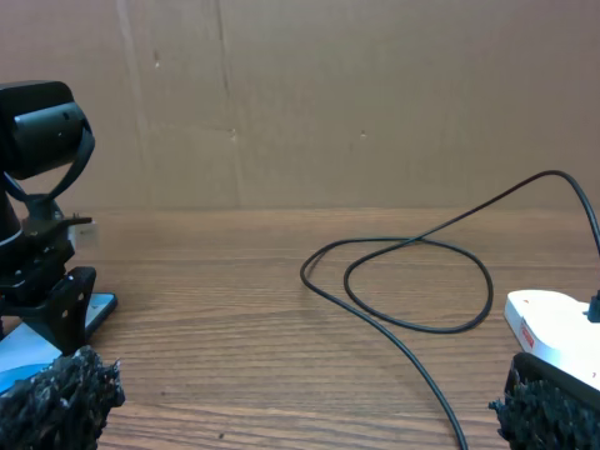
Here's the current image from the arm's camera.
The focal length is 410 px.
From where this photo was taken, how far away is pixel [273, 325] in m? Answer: 0.389 m
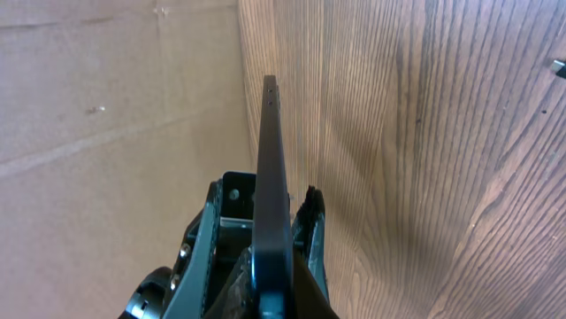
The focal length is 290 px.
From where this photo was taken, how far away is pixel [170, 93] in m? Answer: 0.406 m
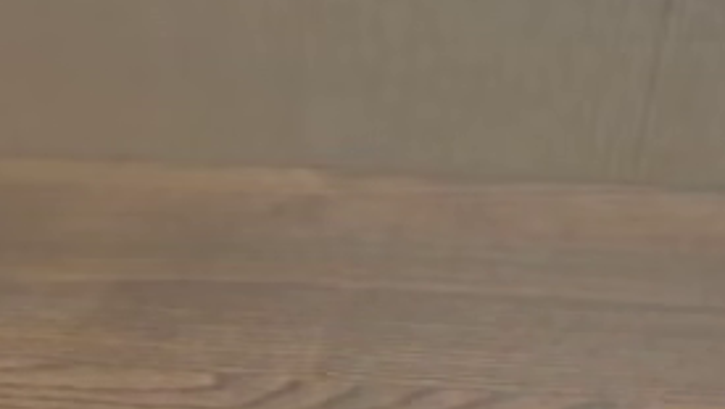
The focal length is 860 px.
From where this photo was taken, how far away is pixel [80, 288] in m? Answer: 0.468 m
